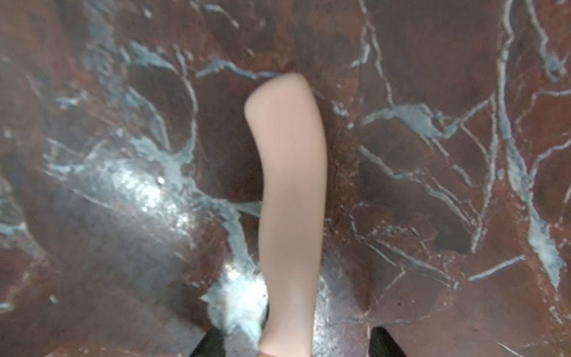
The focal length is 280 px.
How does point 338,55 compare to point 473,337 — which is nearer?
point 338,55

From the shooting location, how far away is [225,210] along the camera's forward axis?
0.09 metres

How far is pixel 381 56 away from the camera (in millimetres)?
75

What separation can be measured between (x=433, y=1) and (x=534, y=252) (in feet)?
0.30

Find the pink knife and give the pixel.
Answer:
[287, 208]

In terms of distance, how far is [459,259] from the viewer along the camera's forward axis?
0.322ft

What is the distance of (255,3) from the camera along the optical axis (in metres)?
0.07

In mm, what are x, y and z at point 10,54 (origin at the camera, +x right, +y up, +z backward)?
(-66, 28, -70)

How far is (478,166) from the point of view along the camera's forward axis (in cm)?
8.7

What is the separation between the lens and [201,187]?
0.08 metres

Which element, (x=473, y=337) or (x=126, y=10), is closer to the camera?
(x=126, y=10)

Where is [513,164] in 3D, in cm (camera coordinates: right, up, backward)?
(7.4, 0.4, -8.8)

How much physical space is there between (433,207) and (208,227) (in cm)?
7.3

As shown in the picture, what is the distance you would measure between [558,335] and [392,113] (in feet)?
0.40

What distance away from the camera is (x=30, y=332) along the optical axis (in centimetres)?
9.5

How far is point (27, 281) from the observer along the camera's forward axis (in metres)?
0.09

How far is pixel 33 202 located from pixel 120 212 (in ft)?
0.07
